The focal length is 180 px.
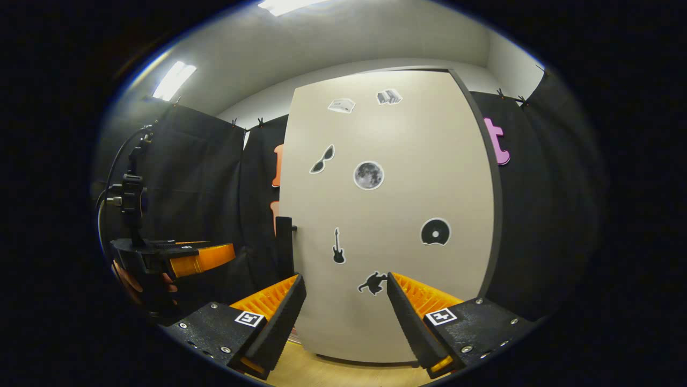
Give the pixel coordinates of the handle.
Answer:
(283, 244)

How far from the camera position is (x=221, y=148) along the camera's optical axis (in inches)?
45.38

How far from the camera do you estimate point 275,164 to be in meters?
1.082

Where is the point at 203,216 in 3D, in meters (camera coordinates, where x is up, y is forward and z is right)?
(-0.175, 1.051, -1.156)

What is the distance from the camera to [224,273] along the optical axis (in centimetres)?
102.6

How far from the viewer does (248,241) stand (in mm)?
1020

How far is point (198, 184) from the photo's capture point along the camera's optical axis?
108.8 cm

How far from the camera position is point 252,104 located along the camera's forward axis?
1.397 m

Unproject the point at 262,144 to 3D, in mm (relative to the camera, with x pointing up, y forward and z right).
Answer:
(449, 1127, -609)

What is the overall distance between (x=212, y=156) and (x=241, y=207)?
2.140 feet

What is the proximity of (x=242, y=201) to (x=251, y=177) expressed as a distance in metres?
0.204

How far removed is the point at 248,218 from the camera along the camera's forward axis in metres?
1.030

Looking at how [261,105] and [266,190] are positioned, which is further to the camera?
[261,105]

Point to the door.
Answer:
(397,215)

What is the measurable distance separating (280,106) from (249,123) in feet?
1.230

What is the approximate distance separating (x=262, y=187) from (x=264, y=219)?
0.236 metres

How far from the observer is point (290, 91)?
4.437 feet
